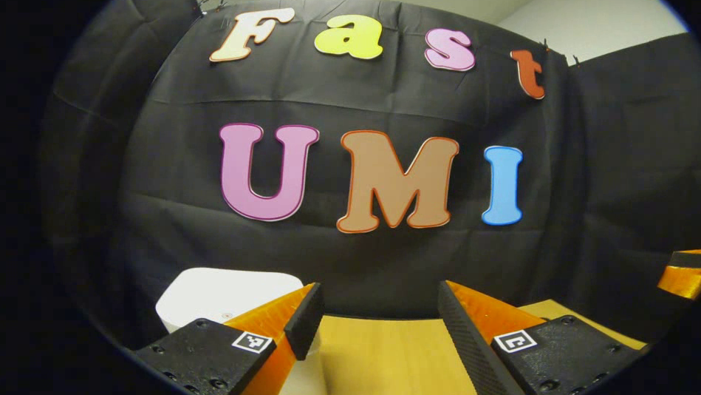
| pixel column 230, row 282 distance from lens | 12.9 inches |
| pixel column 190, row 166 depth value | 23.8 inches |
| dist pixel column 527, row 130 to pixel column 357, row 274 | 29.7 inches |
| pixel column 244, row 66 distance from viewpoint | 23.5 inches |
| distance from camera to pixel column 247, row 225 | 24.6 inches |
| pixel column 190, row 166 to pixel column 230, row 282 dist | 19.3 inches |
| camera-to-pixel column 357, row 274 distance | 25.1 inches |
